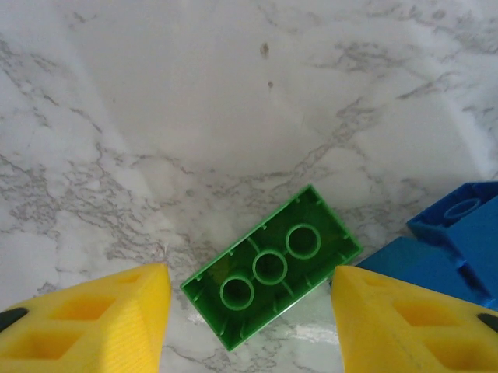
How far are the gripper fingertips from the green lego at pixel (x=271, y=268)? 1.1 in
